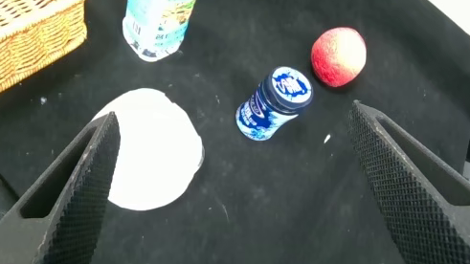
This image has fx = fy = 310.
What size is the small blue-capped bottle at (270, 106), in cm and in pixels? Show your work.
Actual size ≈ 8.7 cm
Edge pixels: (244, 133), (302, 75)
Size in the image = √((302 - 244)² + (133 - 75)²) = 82 px
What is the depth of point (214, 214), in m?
0.29
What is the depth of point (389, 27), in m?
0.54
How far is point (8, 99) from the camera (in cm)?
27.1
